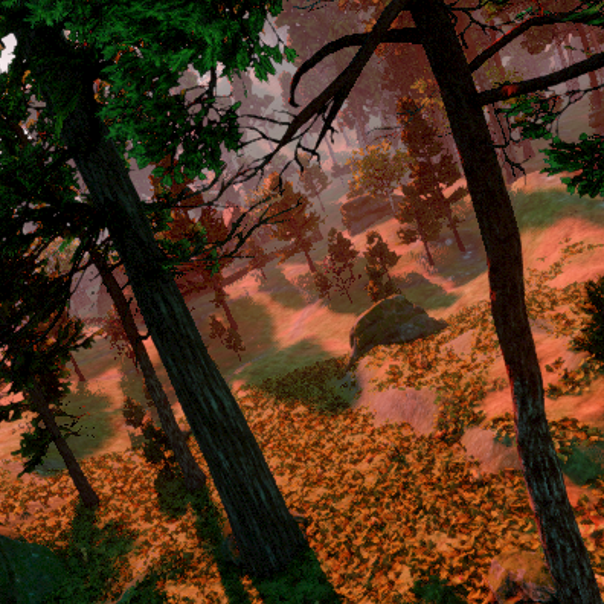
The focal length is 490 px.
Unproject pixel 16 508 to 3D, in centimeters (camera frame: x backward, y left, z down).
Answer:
(-2635, 1564, 1112)

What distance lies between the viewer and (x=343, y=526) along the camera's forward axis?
17.5 metres

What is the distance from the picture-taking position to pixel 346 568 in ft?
51.5

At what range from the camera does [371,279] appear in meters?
39.4

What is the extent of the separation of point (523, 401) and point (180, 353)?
9777 mm

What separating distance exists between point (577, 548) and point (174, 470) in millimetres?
23555

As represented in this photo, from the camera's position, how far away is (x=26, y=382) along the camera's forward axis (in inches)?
883

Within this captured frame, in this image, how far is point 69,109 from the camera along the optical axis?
10.9m

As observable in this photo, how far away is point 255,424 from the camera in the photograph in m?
31.2

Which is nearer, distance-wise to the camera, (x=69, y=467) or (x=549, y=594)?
(x=549, y=594)

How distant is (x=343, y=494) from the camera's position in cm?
1912

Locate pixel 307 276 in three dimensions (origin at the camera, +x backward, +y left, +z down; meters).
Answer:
(-63.66, -0.34, -3.57)

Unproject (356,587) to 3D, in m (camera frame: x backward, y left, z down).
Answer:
(-14.80, -1.30, 7.59)

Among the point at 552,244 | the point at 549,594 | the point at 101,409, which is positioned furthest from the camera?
the point at 101,409

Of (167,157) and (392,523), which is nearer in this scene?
(392,523)

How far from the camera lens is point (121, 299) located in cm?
2194

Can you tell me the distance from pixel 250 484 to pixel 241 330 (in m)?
41.7

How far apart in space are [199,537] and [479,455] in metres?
10.8

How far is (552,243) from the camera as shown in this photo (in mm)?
36320

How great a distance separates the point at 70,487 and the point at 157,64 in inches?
1225

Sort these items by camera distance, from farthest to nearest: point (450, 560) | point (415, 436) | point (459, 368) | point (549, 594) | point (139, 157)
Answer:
1. point (459, 368)
2. point (415, 436)
3. point (450, 560)
4. point (549, 594)
5. point (139, 157)

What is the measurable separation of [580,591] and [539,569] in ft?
10.9

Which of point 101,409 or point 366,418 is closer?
point 366,418
